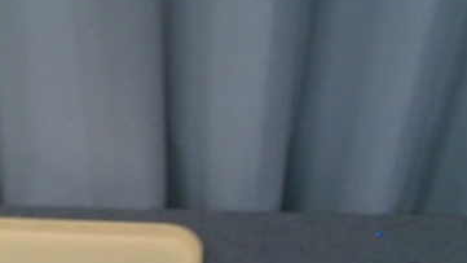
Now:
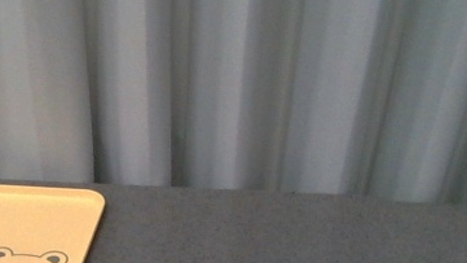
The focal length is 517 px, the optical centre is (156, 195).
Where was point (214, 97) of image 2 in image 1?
[360, 76]
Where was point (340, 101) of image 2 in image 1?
out of view
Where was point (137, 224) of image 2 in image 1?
out of view
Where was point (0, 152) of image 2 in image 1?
[27, 167]
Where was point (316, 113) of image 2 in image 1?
out of view
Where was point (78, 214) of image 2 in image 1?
out of view
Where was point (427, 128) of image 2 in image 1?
out of view
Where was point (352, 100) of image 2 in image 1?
out of view
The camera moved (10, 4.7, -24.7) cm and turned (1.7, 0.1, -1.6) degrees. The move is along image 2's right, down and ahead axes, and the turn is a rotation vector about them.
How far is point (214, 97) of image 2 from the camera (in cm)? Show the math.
Same point in image 1: (360, 76)
Lens distortion: small
Corrected for the turn = (360, 76) rotated by (-1.7, -0.1, 1.6) degrees = (361, 98)
Shift in x = 361 - 214 = 147 px
Pixels from centre = 361 - 156 = 205 px
Depth = (focal length × move right - pixels from centre × move ahead) / shift = (517 × 10 - 205 × (-24.7)) / 147 = (5170 - (-5063.5)) / 147 = 10233.5 / 147 = 69.6 cm
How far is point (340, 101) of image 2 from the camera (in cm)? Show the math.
Same point in image 1: out of view, so can't triangulate
Depth by eye ≈ 66.6 cm
